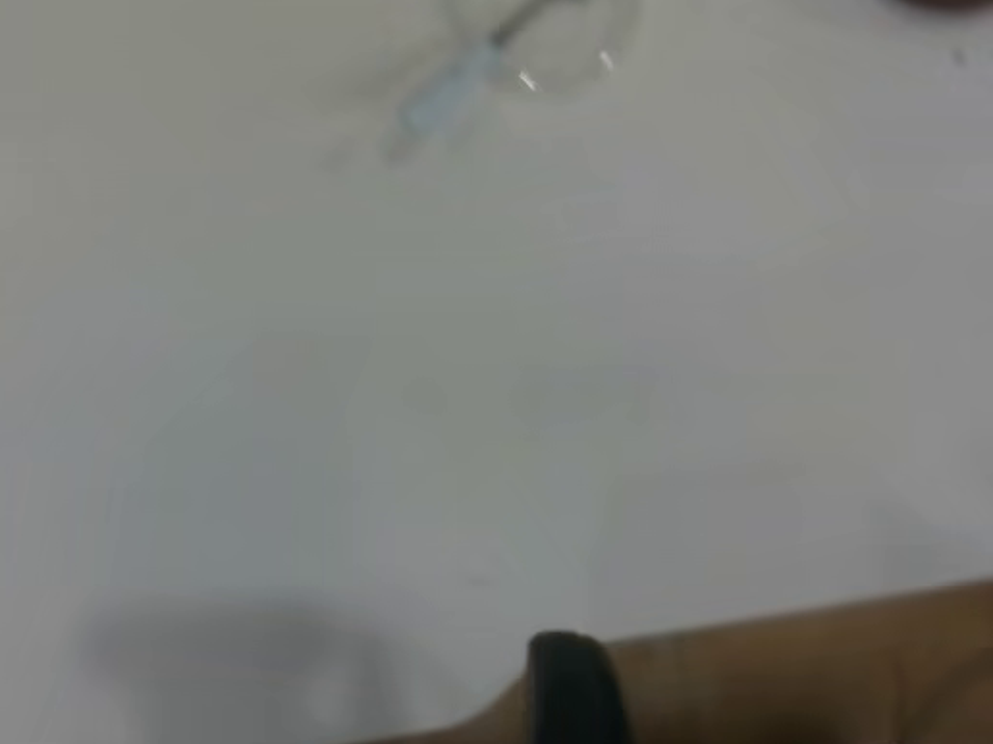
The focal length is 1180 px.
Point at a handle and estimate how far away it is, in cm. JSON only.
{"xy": [434, 105], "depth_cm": 53.7}
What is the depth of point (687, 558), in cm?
53.1
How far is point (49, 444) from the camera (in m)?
0.512
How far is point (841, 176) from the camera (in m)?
0.551
